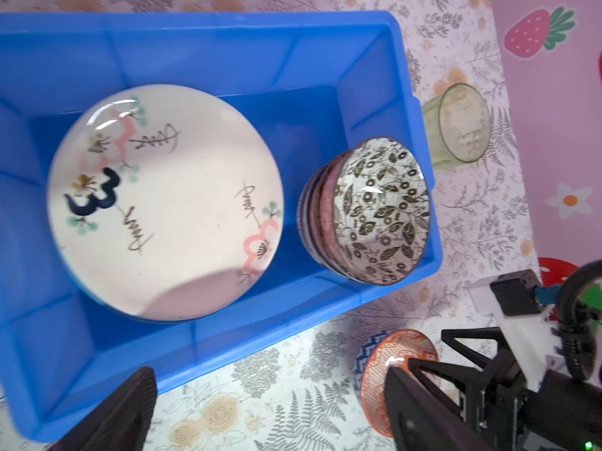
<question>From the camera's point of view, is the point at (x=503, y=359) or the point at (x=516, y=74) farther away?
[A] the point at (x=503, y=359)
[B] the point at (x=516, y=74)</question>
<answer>[B] the point at (x=516, y=74)</answer>
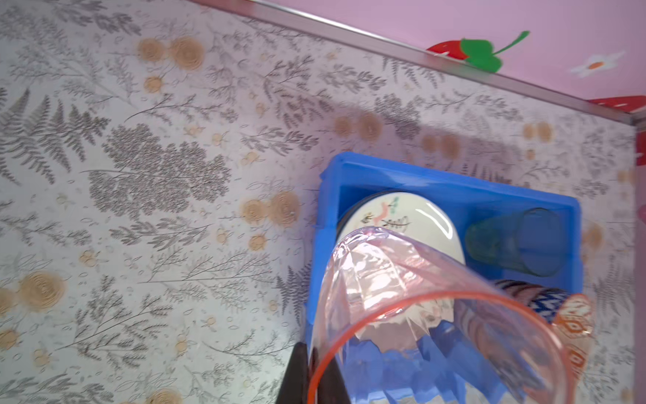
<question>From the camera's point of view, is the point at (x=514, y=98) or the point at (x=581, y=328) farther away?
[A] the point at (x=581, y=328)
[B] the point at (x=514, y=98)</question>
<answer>[B] the point at (x=514, y=98)</answer>
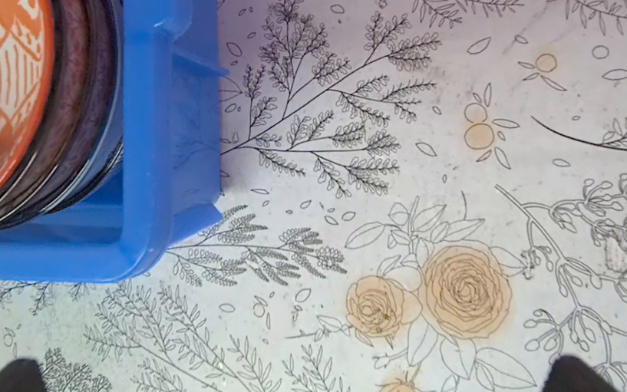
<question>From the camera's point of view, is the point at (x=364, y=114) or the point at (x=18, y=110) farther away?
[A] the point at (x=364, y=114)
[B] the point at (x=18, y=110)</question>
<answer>[A] the point at (x=364, y=114)</answer>
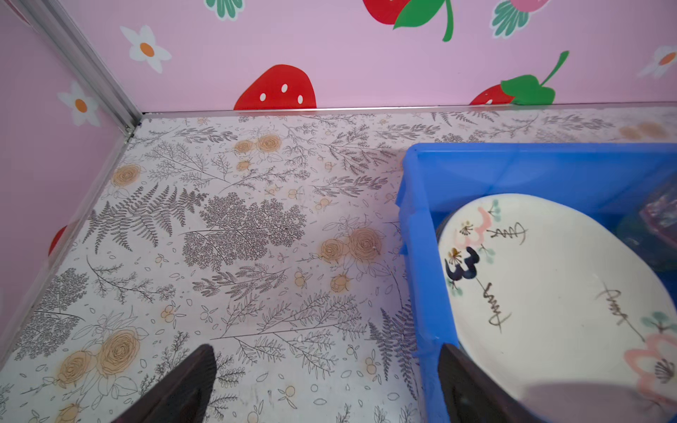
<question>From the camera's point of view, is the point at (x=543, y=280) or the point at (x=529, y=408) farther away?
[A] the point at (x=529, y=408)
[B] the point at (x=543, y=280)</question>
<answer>[B] the point at (x=543, y=280)</answer>
